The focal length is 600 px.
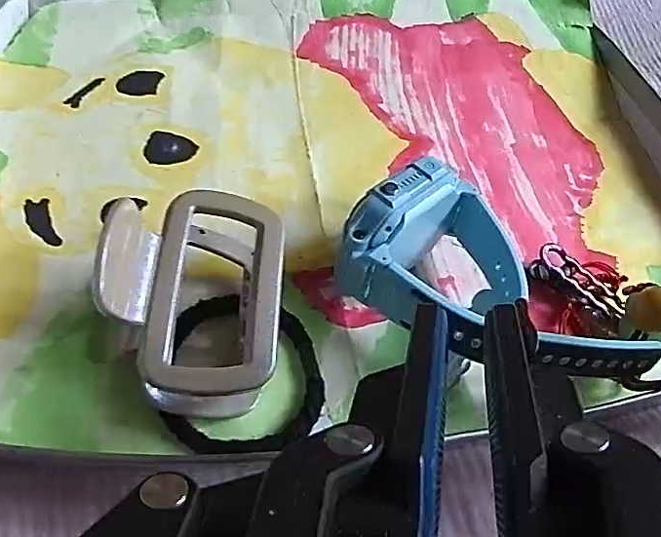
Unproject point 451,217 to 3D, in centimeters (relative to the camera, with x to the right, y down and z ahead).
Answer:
(4.1, -1.7, 20.1)

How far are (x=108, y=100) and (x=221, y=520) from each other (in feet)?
0.71

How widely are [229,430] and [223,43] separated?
19.5 centimetres

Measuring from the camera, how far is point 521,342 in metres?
0.10

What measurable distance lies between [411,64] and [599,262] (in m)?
0.14

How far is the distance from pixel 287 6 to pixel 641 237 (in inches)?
8.35

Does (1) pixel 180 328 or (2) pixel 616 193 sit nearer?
(1) pixel 180 328

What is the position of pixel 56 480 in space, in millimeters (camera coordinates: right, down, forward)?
(-79, 61, 149)

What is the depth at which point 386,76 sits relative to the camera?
0.949ft

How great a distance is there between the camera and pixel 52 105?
240 mm

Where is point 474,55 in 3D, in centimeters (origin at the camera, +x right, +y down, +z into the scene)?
(7.6, -11.5, 30.3)

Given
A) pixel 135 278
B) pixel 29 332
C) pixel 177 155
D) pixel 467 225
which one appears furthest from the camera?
pixel 177 155

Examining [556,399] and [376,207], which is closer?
[556,399]

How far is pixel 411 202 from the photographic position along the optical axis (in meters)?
0.18

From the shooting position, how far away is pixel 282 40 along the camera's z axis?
0.29 metres

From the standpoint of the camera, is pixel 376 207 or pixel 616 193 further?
pixel 616 193

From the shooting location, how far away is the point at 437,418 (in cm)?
8.8

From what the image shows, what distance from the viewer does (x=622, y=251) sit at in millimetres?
242

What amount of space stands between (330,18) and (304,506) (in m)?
0.28

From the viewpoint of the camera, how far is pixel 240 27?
28.7 centimetres

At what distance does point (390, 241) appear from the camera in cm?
18.0

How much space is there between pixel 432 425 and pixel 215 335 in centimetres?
11.4

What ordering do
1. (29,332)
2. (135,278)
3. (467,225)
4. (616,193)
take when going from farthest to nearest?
1. (616,193)
2. (467,225)
3. (29,332)
4. (135,278)
